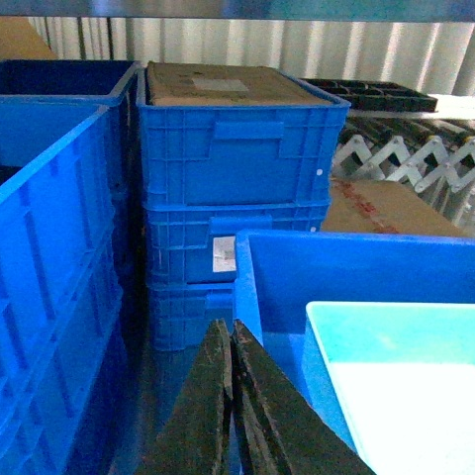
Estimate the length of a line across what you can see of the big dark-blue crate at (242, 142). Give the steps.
Actual span ~ 29.8 cm
Edges: (142, 138), (334, 147)
Span in pixels = sqrt((334 - 142)**2 + (147 - 138)**2) = 192 px
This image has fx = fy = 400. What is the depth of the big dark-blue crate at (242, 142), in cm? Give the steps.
Distance = focal length * actual span / span in pixels = 400 * 29.8 / 192 = 62.1 cm
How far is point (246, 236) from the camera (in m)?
0.524
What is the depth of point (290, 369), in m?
0.538
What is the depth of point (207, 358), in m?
0.082
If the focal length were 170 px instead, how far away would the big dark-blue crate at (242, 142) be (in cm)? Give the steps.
Distance = focal length * actual span / span in pixels = 170 * 29.8 / 192 = 26.4 cm
